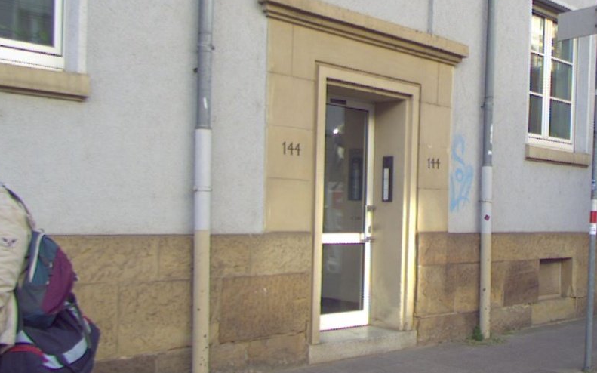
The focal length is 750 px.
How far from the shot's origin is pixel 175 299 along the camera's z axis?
5566mm

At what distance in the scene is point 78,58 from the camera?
5.16 m

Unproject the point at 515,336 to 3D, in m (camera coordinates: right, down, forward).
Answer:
(2.37, 1.57, 7.89)

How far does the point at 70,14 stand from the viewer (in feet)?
17.3

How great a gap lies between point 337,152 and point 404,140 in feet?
5.30

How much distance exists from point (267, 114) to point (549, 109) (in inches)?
181

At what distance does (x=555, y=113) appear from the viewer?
31.4 ft

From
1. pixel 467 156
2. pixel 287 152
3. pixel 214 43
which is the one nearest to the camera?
pixel 214 43

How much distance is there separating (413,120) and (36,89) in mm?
3582

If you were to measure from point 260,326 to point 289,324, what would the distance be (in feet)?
0.98

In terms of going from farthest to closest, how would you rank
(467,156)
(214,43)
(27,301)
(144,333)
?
(467,156)
(214,43)
(144,333)
(27,301)

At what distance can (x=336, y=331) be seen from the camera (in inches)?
273

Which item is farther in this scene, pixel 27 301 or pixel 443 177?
pixel 443 177

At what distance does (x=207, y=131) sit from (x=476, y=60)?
3.59m

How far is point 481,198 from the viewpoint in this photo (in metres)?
8.00

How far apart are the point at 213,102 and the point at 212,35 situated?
0.48m

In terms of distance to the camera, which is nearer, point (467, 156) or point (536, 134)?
point (467, 156)

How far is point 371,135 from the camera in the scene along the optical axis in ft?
24.8

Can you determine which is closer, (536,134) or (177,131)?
(177,131)

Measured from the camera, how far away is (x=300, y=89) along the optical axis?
6339 mm

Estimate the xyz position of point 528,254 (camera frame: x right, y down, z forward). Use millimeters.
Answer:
(2723, 774, 8581)

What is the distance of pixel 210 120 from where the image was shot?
5687 mm

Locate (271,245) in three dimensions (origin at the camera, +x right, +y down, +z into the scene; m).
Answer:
(-0.21, 0.46, 6.09)
